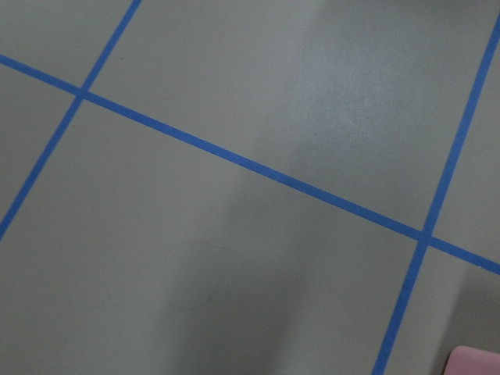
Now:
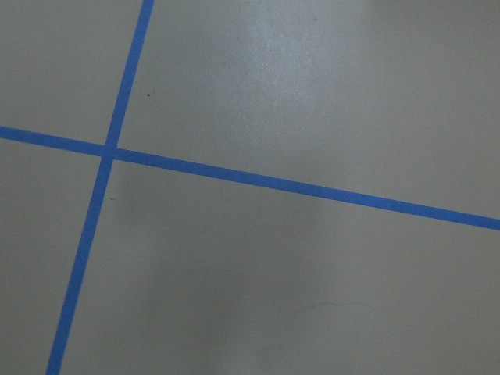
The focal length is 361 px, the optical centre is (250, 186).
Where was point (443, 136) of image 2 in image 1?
[349, 133]
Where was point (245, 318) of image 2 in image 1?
[140, 236]
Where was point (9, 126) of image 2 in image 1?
[24, 63]
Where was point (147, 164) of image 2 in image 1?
[105, 107]
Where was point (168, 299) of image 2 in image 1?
[89, 207]
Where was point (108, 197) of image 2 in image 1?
[71, 124]
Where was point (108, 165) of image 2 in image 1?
[79, 102]
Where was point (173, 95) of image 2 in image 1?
[139, 62]
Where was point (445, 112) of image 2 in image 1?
[358, 114]
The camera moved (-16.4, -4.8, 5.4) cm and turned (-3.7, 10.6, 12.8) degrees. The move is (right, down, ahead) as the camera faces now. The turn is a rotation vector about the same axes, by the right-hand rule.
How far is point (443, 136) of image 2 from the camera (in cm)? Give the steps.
Match in image 1: (349, 133)
Lens distortion: small
With the camera's turn undone = (349, 133) rotated by (3.7, -10.6, -12.8) degrees = (265, 98)
Shift in x = 265 − 443 = -178 px
Pixels from centre = 265 − 250 = 15 px
Depth = (focal length × move right − pixels from centre × move ahead) ÷ shift = (361 × (-16.4) − 15 × 5.4) ÷ (-178) = (-5920.4 − 81) ÷ (-178) = -6001.4 ÷ (-178) = 33.7 cm
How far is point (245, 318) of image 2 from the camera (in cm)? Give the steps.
Match in image 1: (140, 236)
Lens distortion: small
With the camera's turn undone = (140, 236) rotated by (3.7, -10.6, -12.8) degrees = (76, 248)
Shift in x = 76 − 245 = -169 px
Pixels from centre = 76 − 250 = -174 px
Depth = (focal length × move right − pixels from centre × move ahead) ÷ shift = (361 × (-16.4) − (-174) × 5.4) ÷ (-169) = (-5920.4 − (-939.6)) ÷ (-169) = -4980.8 ÷ (-169) = 29.5 cm
